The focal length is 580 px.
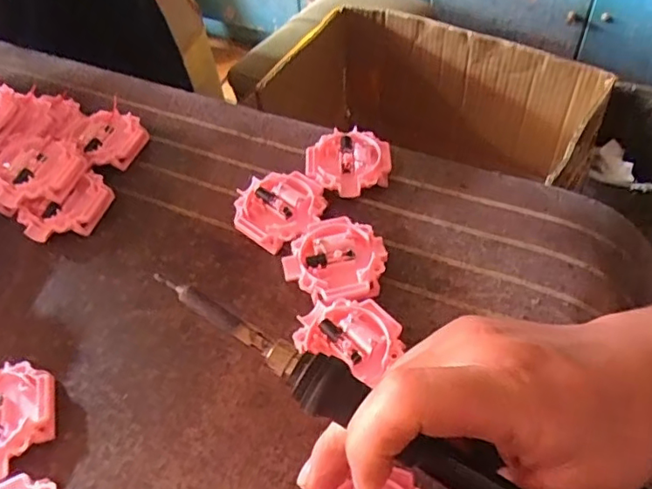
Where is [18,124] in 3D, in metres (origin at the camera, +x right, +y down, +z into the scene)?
(-0.201, -0.079, 0.383)

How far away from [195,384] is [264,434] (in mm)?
45

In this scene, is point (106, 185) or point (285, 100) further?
point (285, 100)

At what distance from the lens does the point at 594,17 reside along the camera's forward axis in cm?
113.3

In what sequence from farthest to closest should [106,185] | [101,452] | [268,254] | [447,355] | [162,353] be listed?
[106,185], [268,254], [162,353], [101,452], [447,355]

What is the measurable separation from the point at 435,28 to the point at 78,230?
575 millimetres

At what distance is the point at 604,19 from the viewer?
113.2 centimetres

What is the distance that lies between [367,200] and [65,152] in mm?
190

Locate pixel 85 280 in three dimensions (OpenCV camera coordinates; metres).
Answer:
(-0.138, 0.020, 0.337)

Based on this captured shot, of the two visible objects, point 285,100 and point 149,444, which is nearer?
point 149,444

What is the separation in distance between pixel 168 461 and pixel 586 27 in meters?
1.207

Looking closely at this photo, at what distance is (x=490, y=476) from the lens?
20.5 centimetres

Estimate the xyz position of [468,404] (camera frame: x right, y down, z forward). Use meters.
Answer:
(0.046, 0.052, 0.187)

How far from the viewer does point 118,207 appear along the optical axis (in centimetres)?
37.0

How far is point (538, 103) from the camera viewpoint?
76.0 cm

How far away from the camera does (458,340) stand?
0.731 ft

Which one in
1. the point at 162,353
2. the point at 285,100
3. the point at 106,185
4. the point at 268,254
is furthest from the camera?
the point at 285,100

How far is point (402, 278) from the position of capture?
317 millimetres

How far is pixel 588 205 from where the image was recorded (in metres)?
0.334

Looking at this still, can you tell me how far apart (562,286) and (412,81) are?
0.598 metres

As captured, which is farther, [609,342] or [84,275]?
[84,275]

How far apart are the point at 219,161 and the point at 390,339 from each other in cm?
18.1

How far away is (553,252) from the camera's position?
31.6 cm
